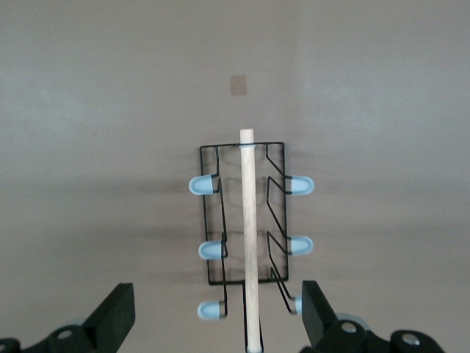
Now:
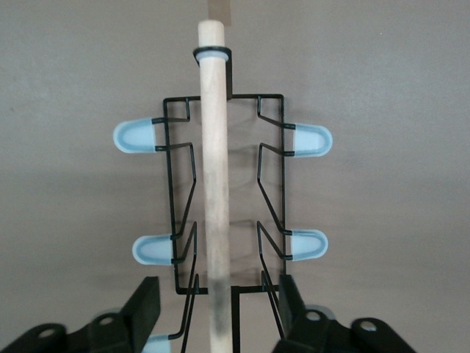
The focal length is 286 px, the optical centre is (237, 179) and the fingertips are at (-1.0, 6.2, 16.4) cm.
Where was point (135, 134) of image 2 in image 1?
[201, 184]
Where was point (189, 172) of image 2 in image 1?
[217, 197]
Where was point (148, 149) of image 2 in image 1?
[209, 192]
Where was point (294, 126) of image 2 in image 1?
[291, 177]
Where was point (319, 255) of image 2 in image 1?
[308, 252]
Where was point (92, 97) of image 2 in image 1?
[149, 145]
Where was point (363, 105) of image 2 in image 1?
[340, 147]
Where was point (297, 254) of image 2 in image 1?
[295, 252]
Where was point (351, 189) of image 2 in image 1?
[333, 206]
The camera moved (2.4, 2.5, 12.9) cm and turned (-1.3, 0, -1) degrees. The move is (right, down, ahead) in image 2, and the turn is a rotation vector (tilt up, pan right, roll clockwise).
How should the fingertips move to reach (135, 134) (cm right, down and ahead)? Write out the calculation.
In image 1: (201, 184)
Lens distortion: small
Corrected for the turn = (201, 184) rotated by (1.3, 0, 1) degrees = (201, 177)
Parallax in x = 201 − 135 = 66 px
Pixels from centre = 201 − 237 = -36 px
Depth = (focal length × move right − pixels from centre × move ahead) ÷ parallax = (286 × 2.4 − (-36) × 12.9) ÷ 66 = (686.4 − (-464.4)) ÷ 66 = 1150.8 ÷ 66 = 17.4 cm
Right of the camera = (x − centre x) × depth ÷ focal length = (135 − 237) × 17.4 ÷ 286 = -6.2 cm
Down from the camera = (y − centre y) × depth ÷ focal length = (134 − 179) × 17.4 ÷ 286 = -2.7 cm
Offset = (right, down, depth) − fingertips = (-6.2, -2.7, 17.4) − (-1.0, 6.2, 16.4) = (-5.2, -8.9, 1.0) cm
Between the fingers? no
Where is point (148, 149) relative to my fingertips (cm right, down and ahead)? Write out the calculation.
In image 1: (209, 192)
Lens distortion: small
Corrected for the turn = (209, 192) rotated by (1.3, 0, 1) degrees = (209, 185)
Parallax in x = 209 − 148 = 61 px
Pixels from centre = 209 − 237 = -28 px
Depth = (focal length × move right − pixels from centre × move ahead) ÷ parallax = (286 × 2.4 − (-28) × 12.9) ÷ 61 = (686.4 − (-361.2)) ÷ 61 = 1047.6 ÷ 61 = 17.2 cm
Right of the camera = (x − centre x) × depth ÷ focal length = (148 − 237) × 17.2 ÷ 286 = -5.4 cm
Down from the camera = (y − centre y) × depth ÷ focal length = (149 − 179) × 17.2 ÷ 286 = -1.8 cm
Offset = (right, down, depth) − fingertips = (-5.4, -1.8, 17.2) − (-1.0, 6.2, 16.4) = (-4.4, -8.0, 0.8) cm
Between the fingers? no
